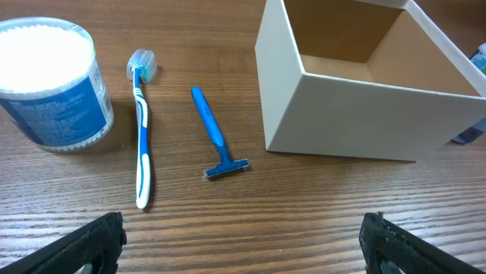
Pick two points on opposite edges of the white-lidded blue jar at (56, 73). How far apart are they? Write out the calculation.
Actual size ≈ 10.8 cm
Edges: (56, 19), (56, 151)
Size in the image = 151 - 19 = 132 px
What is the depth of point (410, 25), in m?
0.309
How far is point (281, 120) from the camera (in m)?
0.224
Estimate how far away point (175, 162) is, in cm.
23.3
